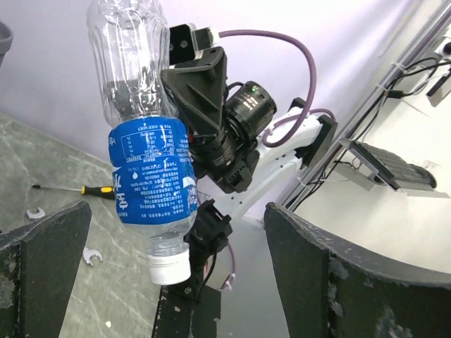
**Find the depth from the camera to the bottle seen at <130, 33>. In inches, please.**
~8 inches.

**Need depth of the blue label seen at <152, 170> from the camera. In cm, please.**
~20 centimetres.

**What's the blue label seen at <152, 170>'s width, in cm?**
~6 centimetres.

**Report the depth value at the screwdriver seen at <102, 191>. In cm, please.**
~69 centimetres.

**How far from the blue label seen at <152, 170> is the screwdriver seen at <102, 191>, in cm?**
~52 centimetres.

